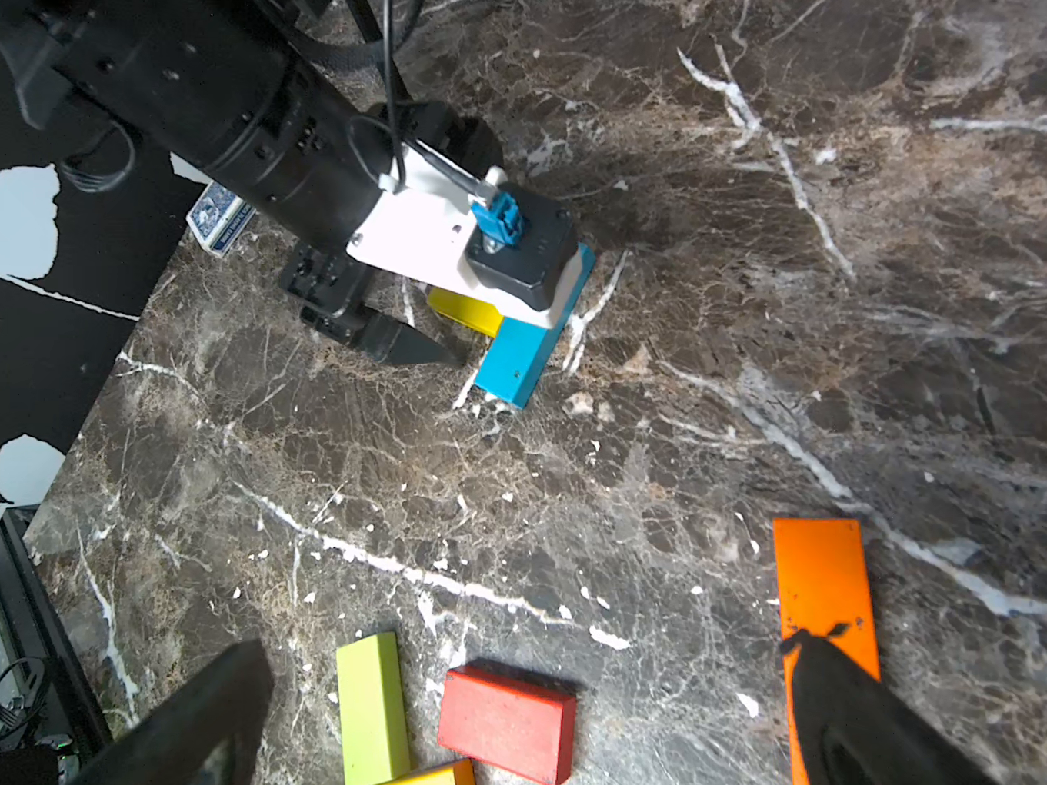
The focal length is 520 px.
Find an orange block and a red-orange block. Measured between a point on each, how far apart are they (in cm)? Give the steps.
Orange block: pixel (816, 545), depth ~ 19.1 cm
Red-orange block: pixel (504, 721), depth ~ 22.5 cm
Gap across the image ~ 14.2 cm
Depth gap = 22.5 - 19.1 = 3.4 cm
Straight-line distance = sqrt(gap across the image**2 + depth gap**2) = sqrt(14.2**2 + 3.4**2) = 14.6 cm
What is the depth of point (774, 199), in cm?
25.2
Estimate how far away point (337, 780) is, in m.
0.271
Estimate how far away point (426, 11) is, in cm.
44.6
